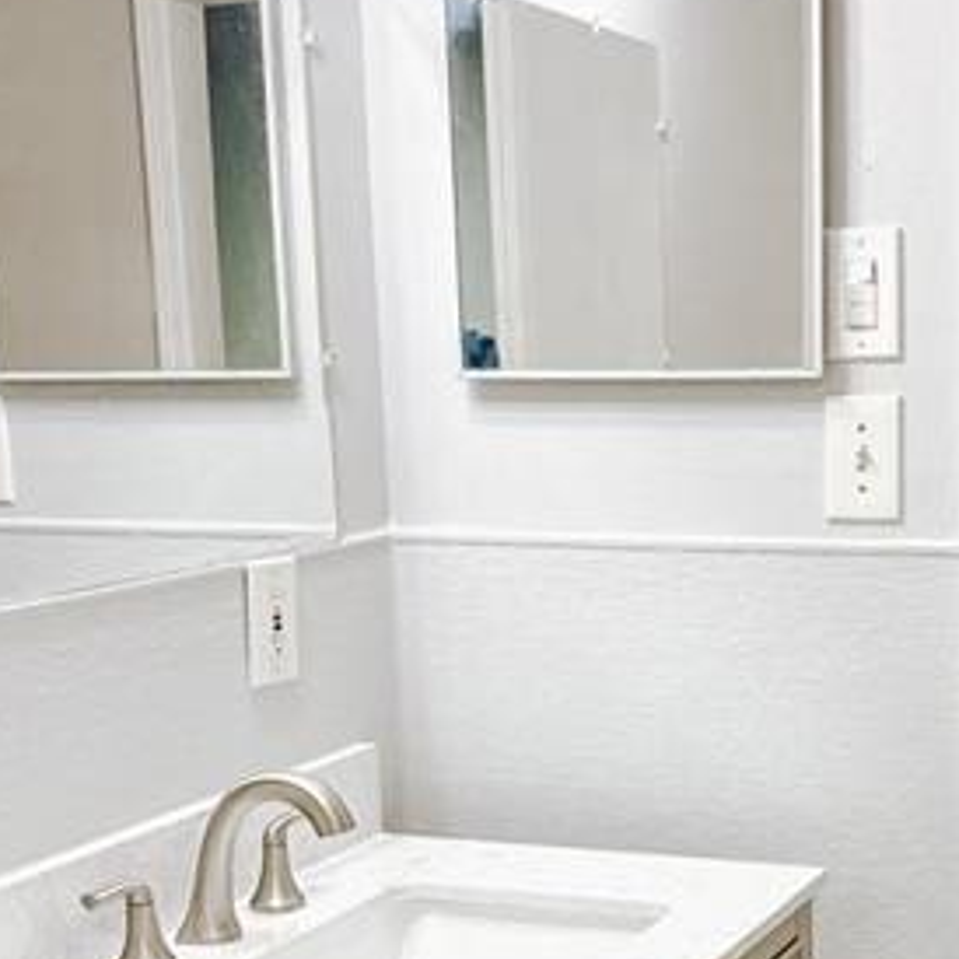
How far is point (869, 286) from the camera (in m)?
2.02
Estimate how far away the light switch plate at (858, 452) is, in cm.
205.7
